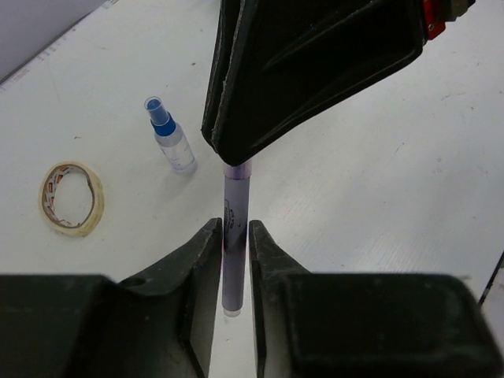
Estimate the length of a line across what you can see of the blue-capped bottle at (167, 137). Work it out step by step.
Actual size: about 2.9 cm
Opposite edges: (158, 142), (182, 130)
Apparent size = sqrt((182 - 158)^2 + (142 - 130)^2) = 27 px
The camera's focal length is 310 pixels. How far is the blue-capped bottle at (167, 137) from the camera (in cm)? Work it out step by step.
Depth = focal length * actual size / apparent size = 310 * 2.9 / 27 = 33.3 cm
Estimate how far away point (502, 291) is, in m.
0.328
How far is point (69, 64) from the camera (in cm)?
50.1
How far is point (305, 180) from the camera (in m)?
0.395
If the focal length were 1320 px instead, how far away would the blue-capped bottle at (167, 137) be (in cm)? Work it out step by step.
Depth = focal length * actual size / apparent size = 1320 * 2.9 / 27 = 141.8 cm
